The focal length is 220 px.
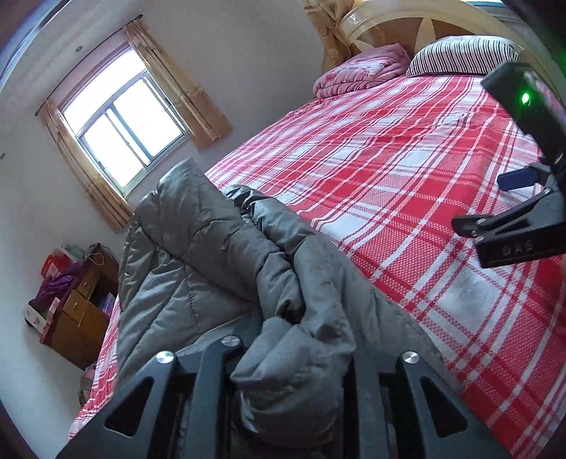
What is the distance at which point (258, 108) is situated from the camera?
1.899 meters

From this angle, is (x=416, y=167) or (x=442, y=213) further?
(x=416, y=167)

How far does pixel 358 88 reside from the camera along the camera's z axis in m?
0.873

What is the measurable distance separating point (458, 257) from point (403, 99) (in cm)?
58.1

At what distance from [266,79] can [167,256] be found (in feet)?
7.690

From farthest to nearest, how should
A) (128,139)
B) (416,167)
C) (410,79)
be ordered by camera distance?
(128,139) > (410,79) > (416,167)

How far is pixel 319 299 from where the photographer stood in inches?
4.32

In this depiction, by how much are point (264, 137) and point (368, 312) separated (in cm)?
108.4

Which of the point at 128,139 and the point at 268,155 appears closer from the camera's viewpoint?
the point at 268,155

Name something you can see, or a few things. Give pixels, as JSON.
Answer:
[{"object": "wooden desk", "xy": [78, 314]}]

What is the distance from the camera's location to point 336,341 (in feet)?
0.287

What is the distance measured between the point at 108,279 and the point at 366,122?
229.4 cm

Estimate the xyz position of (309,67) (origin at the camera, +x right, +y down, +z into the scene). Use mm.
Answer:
(255, -1823, 1713)

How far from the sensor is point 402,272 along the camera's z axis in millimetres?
163

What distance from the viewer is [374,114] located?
18.49 inches

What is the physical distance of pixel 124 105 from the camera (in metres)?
1.404

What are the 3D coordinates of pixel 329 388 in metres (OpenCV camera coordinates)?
(0.016, 0.053, 0.066)

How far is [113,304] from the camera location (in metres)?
1.461
